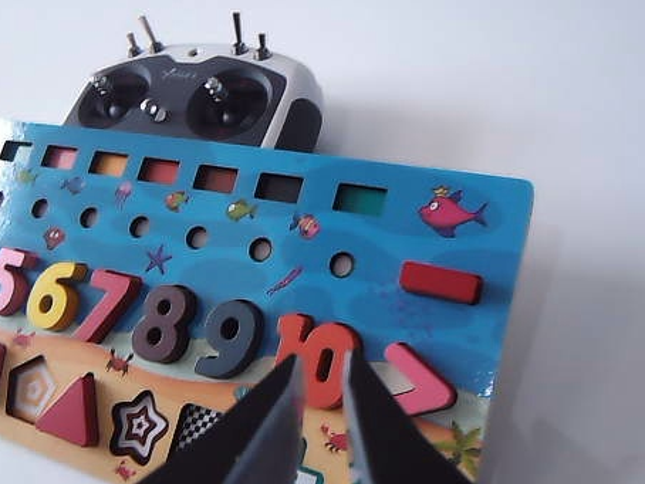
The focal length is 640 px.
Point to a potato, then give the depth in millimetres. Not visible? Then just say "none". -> none
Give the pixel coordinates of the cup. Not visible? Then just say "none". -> none
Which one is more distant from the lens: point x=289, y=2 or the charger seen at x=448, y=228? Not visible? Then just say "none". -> none
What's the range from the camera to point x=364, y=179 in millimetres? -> About 307 millimetres.
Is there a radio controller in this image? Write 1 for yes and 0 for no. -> 1
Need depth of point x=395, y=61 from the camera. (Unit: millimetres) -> About 440 millimetres.
